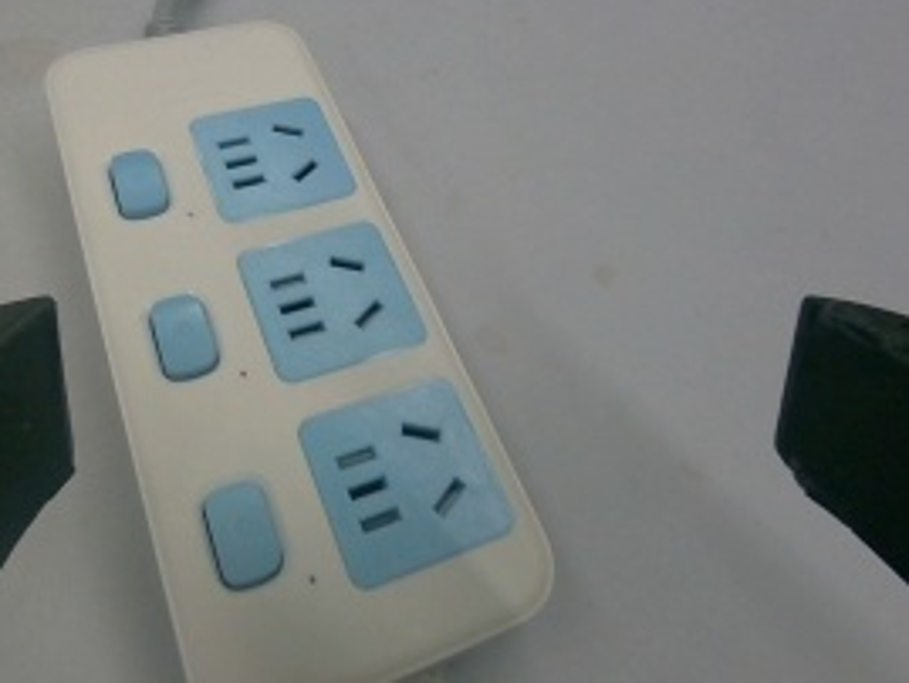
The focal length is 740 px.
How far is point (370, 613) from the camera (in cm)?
12.9
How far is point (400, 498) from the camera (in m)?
0.140
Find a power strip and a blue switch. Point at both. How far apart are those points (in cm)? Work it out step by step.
Power strip: at (349, 539), depth ~ 13.5 cm
Blue switch: at (241, 525), depth ~ 13.3 cm
Gap across the image ~ 2.0 cm
Depth gap = 13.5 - 13.3 = 0.2 cm
Distance = sqrt(gap across the image**2 + depth gap**2) = sqrt(2.0**2 + 0.2**2) = 2.0 cm
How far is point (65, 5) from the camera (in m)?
0.241
